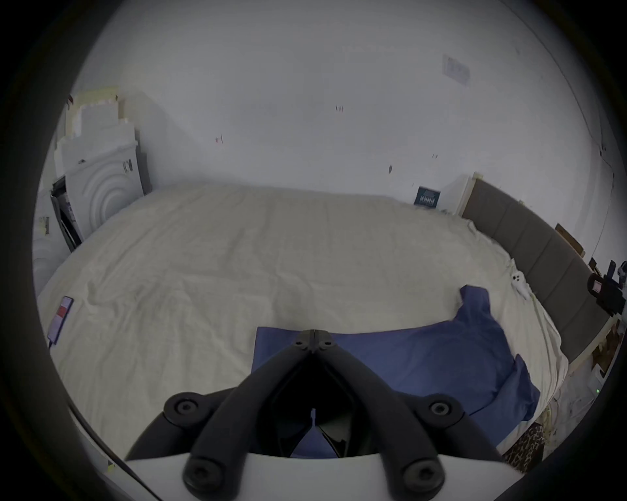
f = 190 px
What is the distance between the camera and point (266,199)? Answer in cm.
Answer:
That's 78.1 cm.
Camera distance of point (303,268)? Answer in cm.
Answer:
44.4 cm, roughly.
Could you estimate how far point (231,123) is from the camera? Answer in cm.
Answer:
Depth: 77.8 cm.
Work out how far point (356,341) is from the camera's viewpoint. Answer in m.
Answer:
Its depth is about 0.305 m.
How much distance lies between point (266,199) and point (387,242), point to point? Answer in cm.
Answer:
Estimated: 53.4 cm.
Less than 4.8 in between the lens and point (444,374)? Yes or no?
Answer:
no
